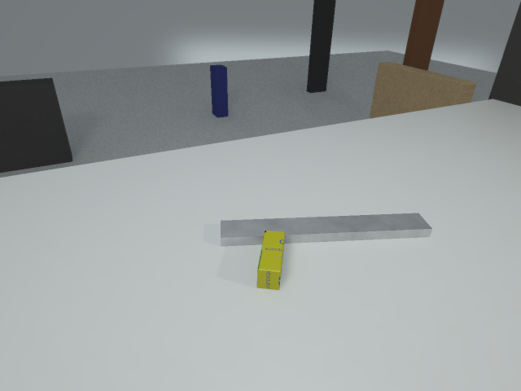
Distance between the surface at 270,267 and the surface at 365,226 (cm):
14 centimeters
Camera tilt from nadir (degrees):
60°
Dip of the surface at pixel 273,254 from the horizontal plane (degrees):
0°
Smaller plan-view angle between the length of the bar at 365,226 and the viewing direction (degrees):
84°
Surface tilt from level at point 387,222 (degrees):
0°
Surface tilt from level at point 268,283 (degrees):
90°
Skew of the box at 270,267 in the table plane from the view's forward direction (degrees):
6°
